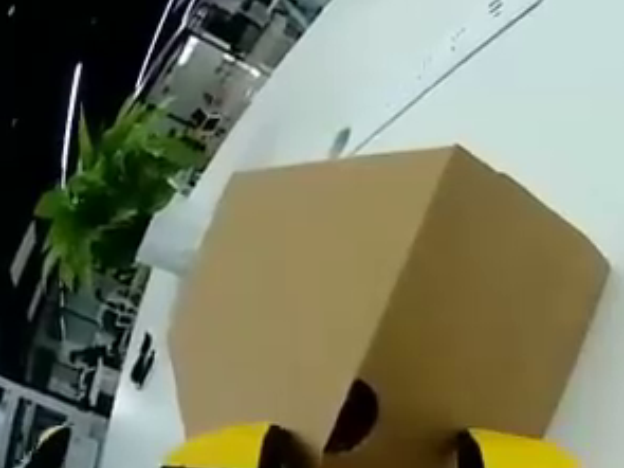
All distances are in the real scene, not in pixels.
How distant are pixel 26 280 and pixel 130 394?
3828 millimetres

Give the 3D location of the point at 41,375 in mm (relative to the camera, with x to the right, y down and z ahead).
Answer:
(-2674, 1371, 3605)

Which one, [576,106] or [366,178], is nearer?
[366,178]

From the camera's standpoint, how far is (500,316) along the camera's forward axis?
0.112 m

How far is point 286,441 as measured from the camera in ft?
0.366

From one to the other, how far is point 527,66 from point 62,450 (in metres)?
0.471

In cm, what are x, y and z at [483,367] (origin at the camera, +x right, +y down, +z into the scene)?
(4.6, 3.7, 11.1)

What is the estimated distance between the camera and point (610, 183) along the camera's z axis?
15.5 cm

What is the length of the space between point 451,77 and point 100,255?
0.631 m

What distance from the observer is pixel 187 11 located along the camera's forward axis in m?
4.626

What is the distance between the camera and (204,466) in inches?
3.52

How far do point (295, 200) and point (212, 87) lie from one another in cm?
495.5

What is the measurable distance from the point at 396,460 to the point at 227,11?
17.472 ft

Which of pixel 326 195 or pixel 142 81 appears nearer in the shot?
pixel 326 195

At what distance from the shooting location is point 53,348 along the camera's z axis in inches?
152.11

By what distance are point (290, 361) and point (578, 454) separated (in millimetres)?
108

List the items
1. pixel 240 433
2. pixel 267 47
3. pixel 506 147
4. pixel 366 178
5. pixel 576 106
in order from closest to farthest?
1. pixel 240 433
2. pixel 366 178
3. pixel 576 106
4. pixel 506 147
5. pixel 267 47

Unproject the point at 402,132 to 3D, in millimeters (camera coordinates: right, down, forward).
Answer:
(70, -80, 336)

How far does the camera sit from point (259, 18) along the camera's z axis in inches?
180.11

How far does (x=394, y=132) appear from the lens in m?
0.350

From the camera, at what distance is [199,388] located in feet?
0.666

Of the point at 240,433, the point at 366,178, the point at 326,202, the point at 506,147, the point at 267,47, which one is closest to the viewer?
the point at 240,433

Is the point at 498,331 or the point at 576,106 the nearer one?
the point at 498,331
